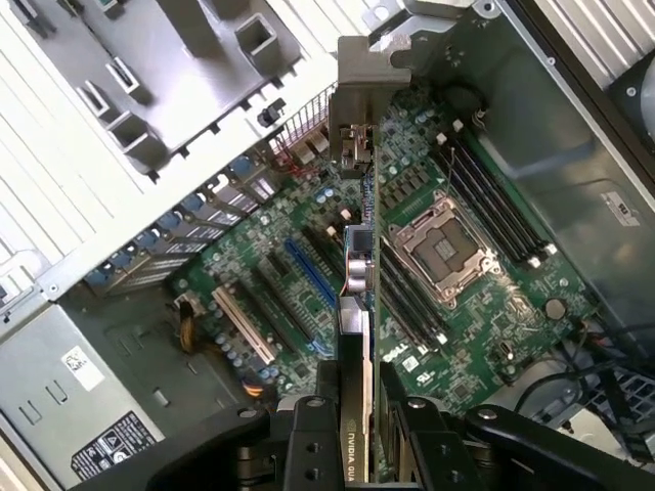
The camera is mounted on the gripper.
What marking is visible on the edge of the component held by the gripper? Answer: The edge bears the lettering "NVIDIA" followed by further characters that are partly cut off.
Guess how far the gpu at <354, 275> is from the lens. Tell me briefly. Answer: 16.5 cm from the camera.
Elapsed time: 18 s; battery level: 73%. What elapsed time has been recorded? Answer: 18 seconds
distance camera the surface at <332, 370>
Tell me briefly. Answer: I'd estimate 14.8 cm.
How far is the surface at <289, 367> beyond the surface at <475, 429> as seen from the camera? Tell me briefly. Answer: Just about 28.1 cm.
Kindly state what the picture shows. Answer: The picture shows a gripper holding a graphics card over the interior of an open computer case.
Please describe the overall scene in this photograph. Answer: A black gripper holds an expansion card upright above an open metal computer chassis. Beneath it lies a green circuit board with a processor socket, memory slots and expansion slots. Cables and metal panels surround the board.
